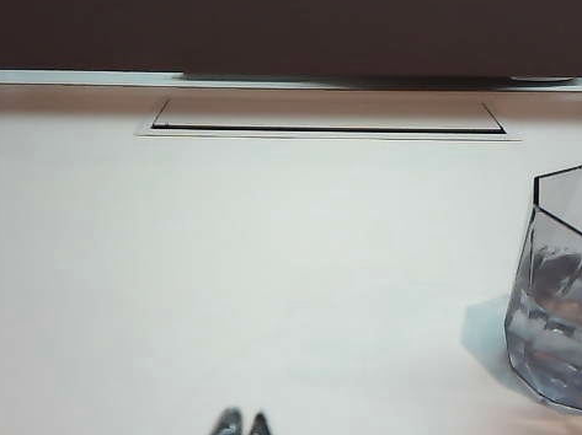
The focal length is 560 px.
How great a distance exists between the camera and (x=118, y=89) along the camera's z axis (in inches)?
27.83

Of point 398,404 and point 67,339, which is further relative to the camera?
point 67,339

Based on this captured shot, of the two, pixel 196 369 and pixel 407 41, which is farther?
pixel 407 41

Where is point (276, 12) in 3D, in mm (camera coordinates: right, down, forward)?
(-17, -236, 642)

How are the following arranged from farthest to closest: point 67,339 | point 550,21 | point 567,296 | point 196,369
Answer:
point 550,21 → point 67,339 → point 196,369 → point 567,296

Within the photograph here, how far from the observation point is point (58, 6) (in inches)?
25.54

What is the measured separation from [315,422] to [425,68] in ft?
1.665

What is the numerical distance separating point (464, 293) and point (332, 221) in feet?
0.387

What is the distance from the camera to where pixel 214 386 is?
0.974ft

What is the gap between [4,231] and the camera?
427 millimetres

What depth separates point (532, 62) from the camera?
2.165 feet

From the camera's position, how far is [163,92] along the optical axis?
69.4cm

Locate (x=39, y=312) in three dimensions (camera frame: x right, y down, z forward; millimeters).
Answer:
(-154, 58, 348)

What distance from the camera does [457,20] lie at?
0.637m

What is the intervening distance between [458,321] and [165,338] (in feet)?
0.574

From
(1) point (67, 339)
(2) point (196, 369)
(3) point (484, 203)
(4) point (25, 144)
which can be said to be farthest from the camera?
(4) point (25, 144)

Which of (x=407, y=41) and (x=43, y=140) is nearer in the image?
(x=43, y=140)

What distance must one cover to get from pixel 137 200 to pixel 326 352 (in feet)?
0.747

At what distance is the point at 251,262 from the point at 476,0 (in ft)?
1.412

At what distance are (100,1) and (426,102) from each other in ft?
1.298

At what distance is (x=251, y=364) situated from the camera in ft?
1.016

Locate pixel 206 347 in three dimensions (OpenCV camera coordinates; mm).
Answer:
(-48, 74, 321)

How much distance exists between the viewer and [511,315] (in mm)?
292
